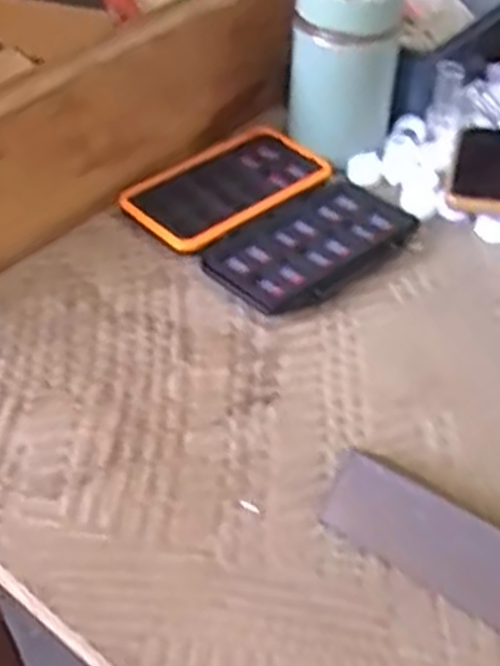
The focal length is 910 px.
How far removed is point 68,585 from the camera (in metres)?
0.386

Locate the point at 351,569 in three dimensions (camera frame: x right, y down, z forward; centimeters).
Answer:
(4.4, 10.3, 39.4)

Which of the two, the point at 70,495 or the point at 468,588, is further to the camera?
the point at 70,495

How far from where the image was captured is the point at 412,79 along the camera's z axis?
0.614 m

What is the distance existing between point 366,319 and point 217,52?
0.697ft

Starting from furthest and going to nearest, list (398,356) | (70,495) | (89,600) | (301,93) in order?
1. (301,93)
2. (398,356)
3. (70,495)
4. (89,600)

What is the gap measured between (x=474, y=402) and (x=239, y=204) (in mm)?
199

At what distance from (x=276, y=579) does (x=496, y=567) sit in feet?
0.304

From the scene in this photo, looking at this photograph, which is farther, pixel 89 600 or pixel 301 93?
pixel 301 93

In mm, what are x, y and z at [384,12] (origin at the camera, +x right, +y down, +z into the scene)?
(81, -193, 558)

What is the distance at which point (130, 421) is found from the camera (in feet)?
1.489

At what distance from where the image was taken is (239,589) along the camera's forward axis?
38.5 cm

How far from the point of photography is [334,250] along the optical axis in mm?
541

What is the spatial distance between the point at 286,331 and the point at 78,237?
149 millimetres

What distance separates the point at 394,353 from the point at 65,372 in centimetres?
17.5

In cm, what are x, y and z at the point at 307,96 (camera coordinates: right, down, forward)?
(3.8, -15.4, 60.2)

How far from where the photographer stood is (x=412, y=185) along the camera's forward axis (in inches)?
23.47

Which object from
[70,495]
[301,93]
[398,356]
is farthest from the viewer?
[301,93]

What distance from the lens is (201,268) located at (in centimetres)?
53.5

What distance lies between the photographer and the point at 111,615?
376 mm

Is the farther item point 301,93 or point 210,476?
point 301,93

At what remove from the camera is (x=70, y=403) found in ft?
1.516

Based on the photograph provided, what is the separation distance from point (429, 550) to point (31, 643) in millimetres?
896
